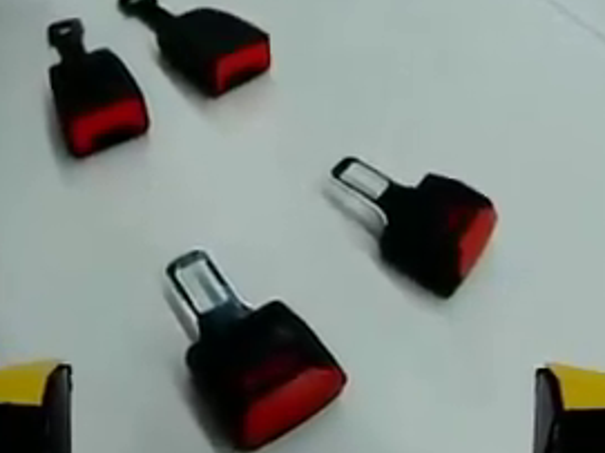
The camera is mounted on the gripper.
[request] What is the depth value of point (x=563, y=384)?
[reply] 0.102 m
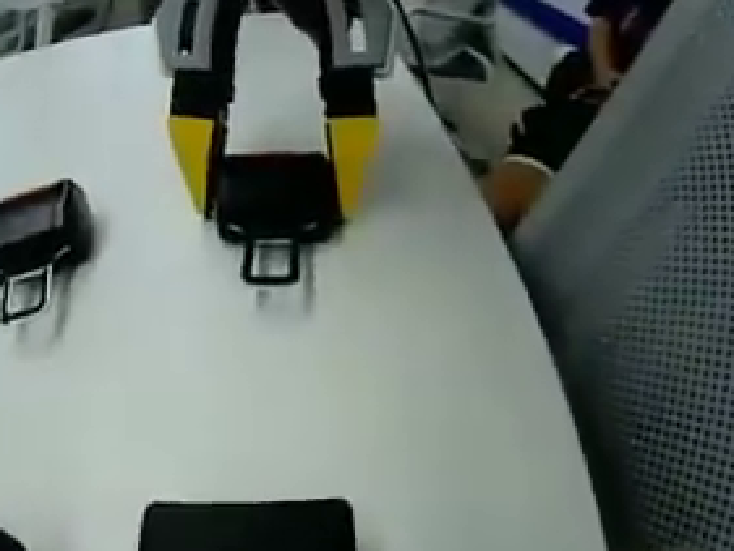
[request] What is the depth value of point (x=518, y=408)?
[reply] 0.184 m
